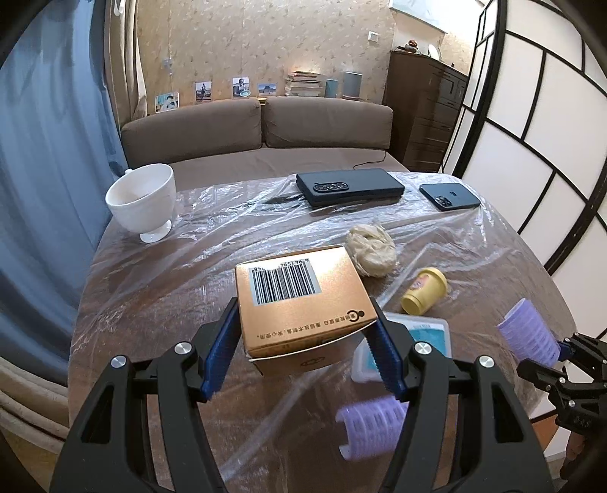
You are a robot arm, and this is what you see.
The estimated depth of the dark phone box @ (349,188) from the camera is 30.9 centimetres.
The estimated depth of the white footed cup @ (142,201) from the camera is 18.4 centimetres.
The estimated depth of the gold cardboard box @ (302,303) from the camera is 9.3 centimetres.
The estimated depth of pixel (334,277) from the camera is 10.3 centimetres.
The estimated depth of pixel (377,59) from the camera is 138.1 centimetres.
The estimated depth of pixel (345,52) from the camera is 131.8 centimetres.
